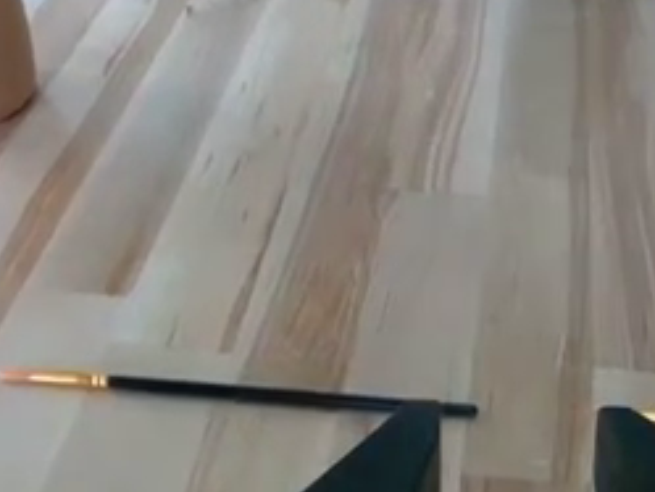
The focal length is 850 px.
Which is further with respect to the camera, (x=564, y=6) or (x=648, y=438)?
(x=564, y=6)

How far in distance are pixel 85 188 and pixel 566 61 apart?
24.5cm

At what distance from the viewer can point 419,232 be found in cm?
35.7

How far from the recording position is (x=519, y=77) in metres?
0.433

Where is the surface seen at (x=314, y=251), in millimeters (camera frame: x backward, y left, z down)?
(-354, 4, 3)

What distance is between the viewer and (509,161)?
387 mm

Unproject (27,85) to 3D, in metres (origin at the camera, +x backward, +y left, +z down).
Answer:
(-0.437, 0.141, -0.076)

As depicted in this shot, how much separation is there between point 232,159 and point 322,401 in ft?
0.470

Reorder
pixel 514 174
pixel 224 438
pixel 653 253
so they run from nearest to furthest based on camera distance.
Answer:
pixel 224 438 → pixel 653 253 → pixel 514 174

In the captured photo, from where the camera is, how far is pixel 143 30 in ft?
1.596

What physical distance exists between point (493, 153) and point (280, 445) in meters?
0.177

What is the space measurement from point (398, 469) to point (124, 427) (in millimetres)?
233

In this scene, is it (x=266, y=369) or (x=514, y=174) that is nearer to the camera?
(x=266, y=369)

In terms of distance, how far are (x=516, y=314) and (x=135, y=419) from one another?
0.144 m

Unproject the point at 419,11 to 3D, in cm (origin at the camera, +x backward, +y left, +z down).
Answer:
(-48.6, -5.3, -13.1)

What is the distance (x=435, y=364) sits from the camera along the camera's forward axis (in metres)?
0.307

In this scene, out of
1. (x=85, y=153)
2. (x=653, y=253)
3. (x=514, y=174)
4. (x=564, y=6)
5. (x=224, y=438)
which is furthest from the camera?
(x=564, y=6)

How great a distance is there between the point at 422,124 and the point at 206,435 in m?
0.190

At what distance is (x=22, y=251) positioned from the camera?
1.202ft

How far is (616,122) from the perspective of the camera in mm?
403

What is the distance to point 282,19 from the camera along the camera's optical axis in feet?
1.595

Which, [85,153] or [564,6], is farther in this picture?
[564,6]

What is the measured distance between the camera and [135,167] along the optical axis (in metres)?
0.402
